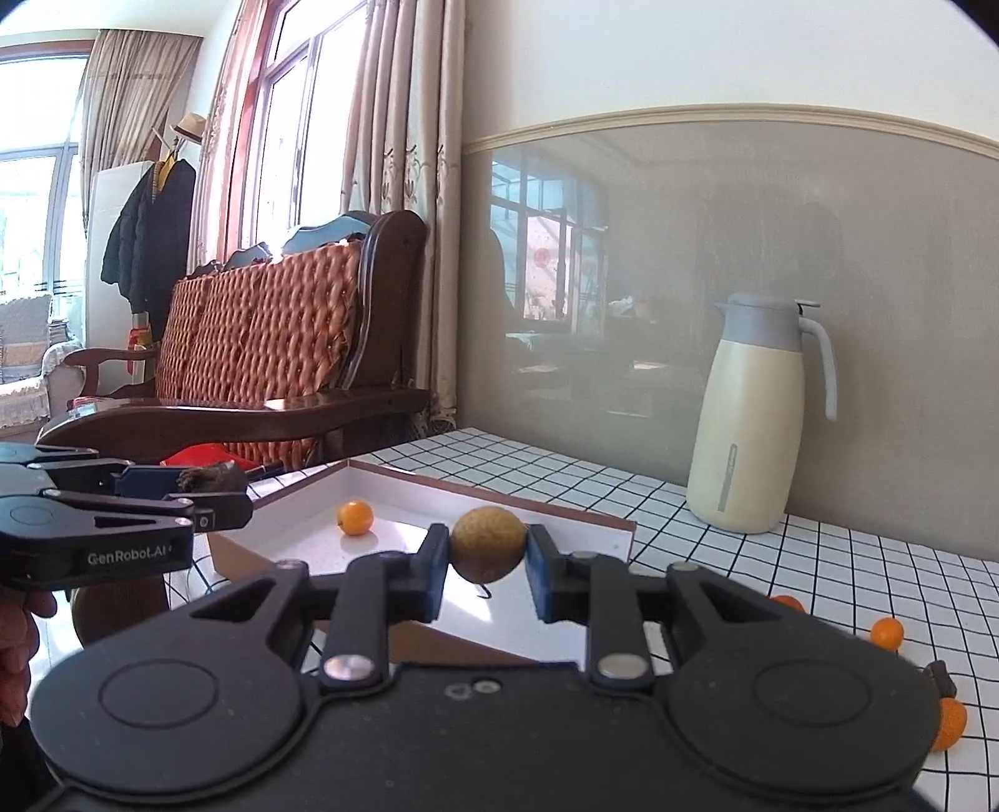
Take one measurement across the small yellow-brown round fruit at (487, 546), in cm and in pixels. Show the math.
Actual size ≈ 2.3 cm
Edge pixels: (487, 506), (487, 583)
Size in pixels = 583 - 506 = 77 px
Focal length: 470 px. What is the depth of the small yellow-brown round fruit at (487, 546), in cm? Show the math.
Depth = focal length * actual size / size in pixels = 470 * 2.3 / 77 = 14.0 cm
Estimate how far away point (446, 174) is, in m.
0.77
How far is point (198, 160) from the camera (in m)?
1.72
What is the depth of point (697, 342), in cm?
59.8
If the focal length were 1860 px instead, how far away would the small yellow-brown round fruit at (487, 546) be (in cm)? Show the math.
Depth = focal length * actual size / size in pixels = 1860 * 2.3 / 77 = 55.6 cm
